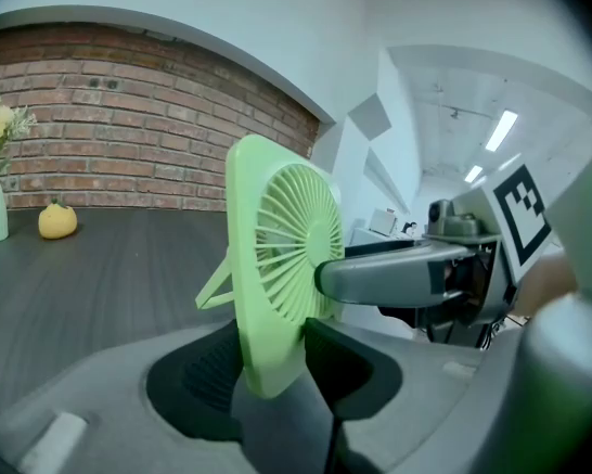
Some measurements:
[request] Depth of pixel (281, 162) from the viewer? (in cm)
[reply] 9.6 cm.
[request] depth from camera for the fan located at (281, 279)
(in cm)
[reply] 9.3 cm.
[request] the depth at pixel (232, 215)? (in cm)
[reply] 7.5 cm.
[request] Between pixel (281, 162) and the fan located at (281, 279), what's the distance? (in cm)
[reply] 7.1 cm.
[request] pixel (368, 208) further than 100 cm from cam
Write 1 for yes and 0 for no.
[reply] 1
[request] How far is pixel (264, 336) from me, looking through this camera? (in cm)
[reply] 7.9 cm.
